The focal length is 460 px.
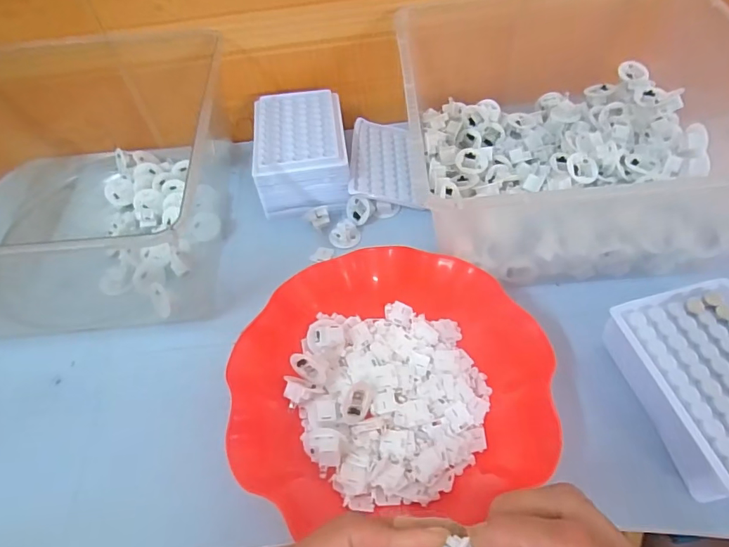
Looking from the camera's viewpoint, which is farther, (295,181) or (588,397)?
(295,181)

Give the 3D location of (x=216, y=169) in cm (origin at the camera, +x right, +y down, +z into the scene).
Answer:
(-17.1, -12.1, 53.9)

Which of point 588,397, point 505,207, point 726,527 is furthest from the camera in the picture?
point 505,207

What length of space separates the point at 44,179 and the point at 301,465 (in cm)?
47.9

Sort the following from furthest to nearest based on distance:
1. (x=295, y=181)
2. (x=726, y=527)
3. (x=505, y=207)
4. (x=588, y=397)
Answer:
(x=295, y=181), (x=505, y=207), (x=588, y=397), (x=726, y=527)

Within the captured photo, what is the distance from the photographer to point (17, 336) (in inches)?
16.97

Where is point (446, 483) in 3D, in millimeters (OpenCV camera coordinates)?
(57, 148, 327)

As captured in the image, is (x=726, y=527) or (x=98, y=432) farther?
(x=98, y=432)

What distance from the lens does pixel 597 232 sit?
0.397 metres

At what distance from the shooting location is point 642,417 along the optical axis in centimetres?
34.6

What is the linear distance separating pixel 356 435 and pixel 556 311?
0.689 feet

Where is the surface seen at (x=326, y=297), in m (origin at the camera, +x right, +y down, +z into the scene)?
(-0.032, 0.021, 0.392)

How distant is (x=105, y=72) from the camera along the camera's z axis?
0.524 m

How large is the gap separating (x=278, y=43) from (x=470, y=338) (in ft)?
1.241

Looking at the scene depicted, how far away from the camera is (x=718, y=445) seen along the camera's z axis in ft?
0.923

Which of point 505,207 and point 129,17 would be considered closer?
point 505,207

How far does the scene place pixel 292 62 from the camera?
0.528m

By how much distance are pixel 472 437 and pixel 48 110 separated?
59.1cm

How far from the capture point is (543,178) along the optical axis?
17.57 inches

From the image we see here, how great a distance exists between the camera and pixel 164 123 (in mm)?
576

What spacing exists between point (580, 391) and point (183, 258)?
0.377 metres

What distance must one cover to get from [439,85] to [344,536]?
0.514 metres

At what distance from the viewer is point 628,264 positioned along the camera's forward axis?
0.404 m
